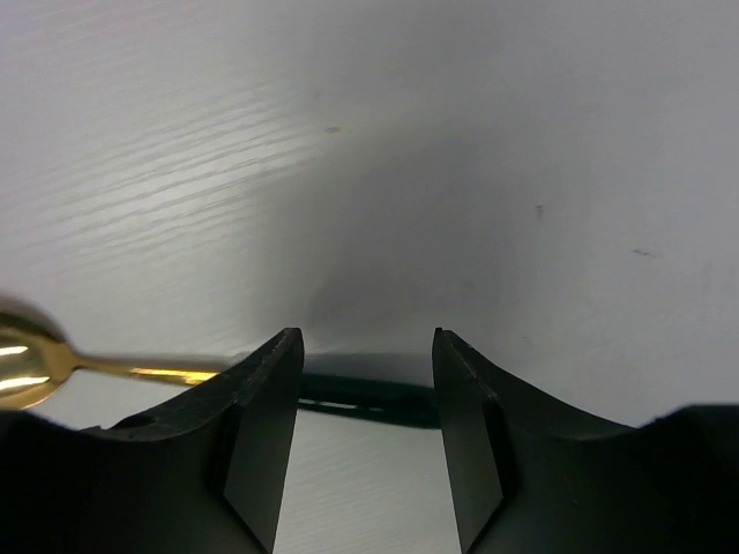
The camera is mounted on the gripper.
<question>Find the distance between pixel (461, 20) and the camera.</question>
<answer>The camera sees pixel (461, 20) at a depth of 14.3 cm.</answer>
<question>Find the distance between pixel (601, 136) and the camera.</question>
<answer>The camera sees pixel (601, 136) at a depth of 15.7 cm.</answer>
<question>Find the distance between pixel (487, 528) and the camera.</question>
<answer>The camera sees pixel (487, 528) at a depth of 8.1 cm.</answer>
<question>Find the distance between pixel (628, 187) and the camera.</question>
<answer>The camera sees pixel (628, 187) at a depth of 16.3 cm.</answer>
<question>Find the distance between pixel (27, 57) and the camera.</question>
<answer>The camera sees pixel (27, 57) at a depth of 13.4 cm.</answer>
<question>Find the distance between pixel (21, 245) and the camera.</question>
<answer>The camera sees pixel (21, 245) at a depth of 14.9 cm.</answer>
